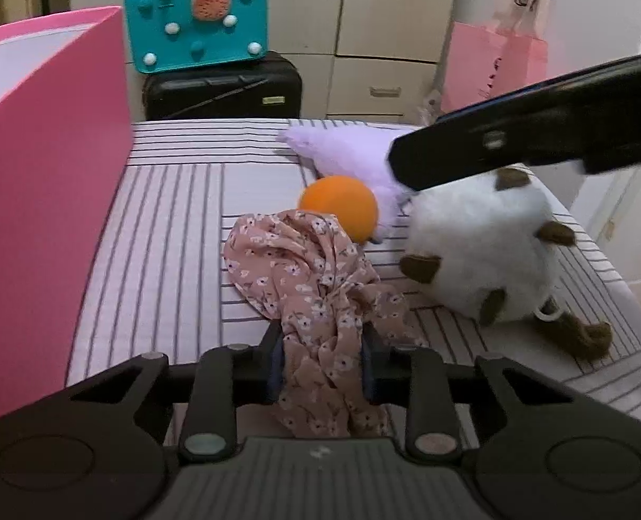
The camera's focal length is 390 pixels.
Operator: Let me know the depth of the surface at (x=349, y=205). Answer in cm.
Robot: 19.8cm
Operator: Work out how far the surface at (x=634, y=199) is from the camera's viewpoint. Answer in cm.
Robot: 63.8cm
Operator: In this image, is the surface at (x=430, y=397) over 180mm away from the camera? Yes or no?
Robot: no
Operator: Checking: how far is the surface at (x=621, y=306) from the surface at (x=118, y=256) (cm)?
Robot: 32.3cm
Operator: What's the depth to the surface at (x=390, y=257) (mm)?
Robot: 221mm
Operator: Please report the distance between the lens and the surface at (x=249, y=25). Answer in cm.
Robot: 71.4cm
